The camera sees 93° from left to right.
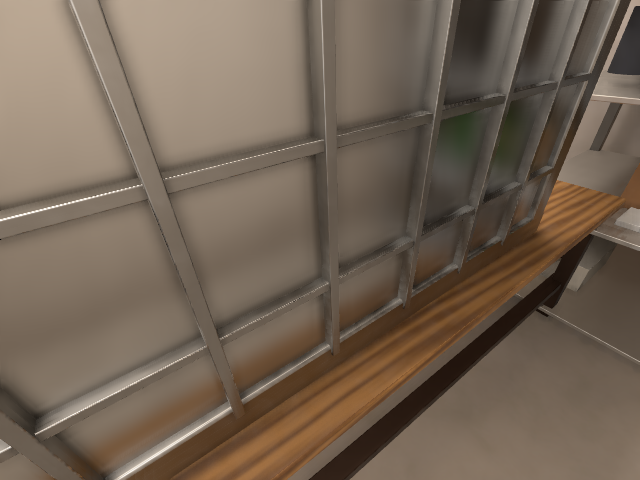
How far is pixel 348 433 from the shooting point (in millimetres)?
1372

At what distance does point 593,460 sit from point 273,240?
5.465ft

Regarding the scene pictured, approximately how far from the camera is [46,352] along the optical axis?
0.386 m

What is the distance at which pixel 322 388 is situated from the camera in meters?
0.742

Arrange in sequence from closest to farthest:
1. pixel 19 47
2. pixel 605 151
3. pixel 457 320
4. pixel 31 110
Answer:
pixel 19 47, pixel 31 110, pixel 457 320, pixel 605 151

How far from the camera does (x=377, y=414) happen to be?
1.435m

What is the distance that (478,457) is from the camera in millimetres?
1274

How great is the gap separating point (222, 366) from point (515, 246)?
114.3 centimetres

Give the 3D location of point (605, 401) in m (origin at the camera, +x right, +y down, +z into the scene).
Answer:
(1.344, 0.760, 1.436)

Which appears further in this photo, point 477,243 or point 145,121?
point 477,243

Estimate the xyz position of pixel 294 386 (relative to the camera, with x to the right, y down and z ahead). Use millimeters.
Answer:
(-60, 344, 716)

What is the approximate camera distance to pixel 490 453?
128.3cm

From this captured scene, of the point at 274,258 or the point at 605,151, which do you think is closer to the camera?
the point at 274,258

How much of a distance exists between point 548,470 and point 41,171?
1808 millimetres

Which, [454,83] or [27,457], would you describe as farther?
[454,83]

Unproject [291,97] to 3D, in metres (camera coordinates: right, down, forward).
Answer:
(-0.040, -0.198, 0.423)

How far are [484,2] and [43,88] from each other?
0.683 metres

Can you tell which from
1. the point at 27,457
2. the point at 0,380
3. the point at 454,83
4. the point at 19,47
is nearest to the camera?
the point at 19,47

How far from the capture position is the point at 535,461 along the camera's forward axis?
1253 mm

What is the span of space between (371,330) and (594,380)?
1.494 meters

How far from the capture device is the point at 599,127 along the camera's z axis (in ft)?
7.546

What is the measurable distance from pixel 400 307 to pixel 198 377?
53.9 cm

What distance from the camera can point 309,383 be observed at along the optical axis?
0.749 metres
